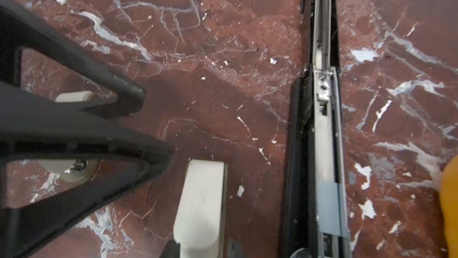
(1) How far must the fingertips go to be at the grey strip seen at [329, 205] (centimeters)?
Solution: 8.3 cm
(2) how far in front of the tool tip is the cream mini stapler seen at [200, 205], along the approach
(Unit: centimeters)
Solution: 3.1 cm
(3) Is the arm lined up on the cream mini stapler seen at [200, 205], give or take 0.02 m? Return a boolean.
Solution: True
